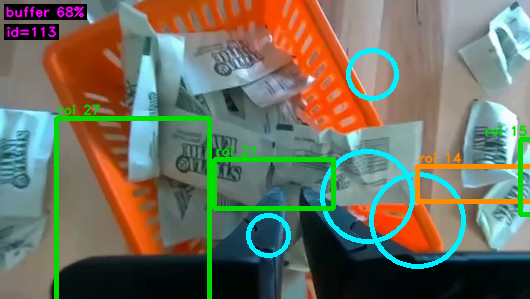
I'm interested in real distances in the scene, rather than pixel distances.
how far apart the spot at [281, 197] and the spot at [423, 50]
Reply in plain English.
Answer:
Straight line: 6.0 inches.
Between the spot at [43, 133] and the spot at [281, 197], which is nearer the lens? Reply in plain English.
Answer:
The nearer one is the spot at [281, 197].
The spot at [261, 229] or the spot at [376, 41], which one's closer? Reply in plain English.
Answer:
The spot at [261, 229] is nearer.
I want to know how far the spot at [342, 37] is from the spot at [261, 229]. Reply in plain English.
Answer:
Close to 5.9 inches.
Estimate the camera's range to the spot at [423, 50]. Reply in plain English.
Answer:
7.0 inches or so.
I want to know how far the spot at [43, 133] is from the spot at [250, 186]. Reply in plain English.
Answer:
Roughly 5.4 inches in a straight line.
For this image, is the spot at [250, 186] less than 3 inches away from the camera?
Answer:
nope
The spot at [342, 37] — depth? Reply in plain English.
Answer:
I'd say 6.9 inches.
